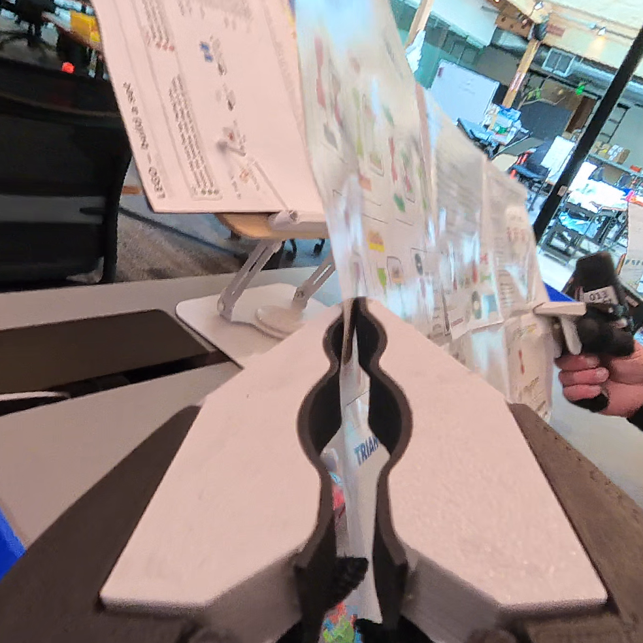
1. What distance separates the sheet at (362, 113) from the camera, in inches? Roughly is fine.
5in
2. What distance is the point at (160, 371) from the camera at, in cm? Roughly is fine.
56cm
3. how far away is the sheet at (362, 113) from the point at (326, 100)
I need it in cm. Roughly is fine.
2cm
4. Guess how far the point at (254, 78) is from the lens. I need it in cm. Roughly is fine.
56cm
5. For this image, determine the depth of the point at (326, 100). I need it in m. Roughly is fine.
0.12m
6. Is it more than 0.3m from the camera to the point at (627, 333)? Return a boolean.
true
